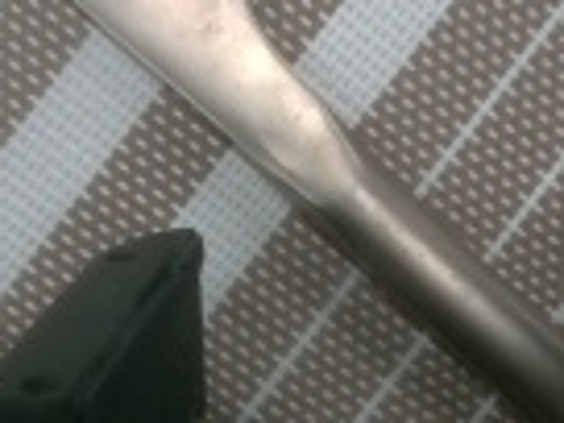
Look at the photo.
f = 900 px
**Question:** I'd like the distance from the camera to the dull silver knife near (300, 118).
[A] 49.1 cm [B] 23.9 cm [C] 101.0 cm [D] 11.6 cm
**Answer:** D

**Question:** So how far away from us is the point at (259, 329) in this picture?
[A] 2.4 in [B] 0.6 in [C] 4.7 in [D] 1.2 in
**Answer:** C

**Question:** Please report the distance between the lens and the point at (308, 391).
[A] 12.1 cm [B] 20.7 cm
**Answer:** A

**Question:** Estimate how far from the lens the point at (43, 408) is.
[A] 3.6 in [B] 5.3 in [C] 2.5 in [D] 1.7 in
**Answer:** C

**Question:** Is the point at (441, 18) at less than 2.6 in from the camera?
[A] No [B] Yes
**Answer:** A

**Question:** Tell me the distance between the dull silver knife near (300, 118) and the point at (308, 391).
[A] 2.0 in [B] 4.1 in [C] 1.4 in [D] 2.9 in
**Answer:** C

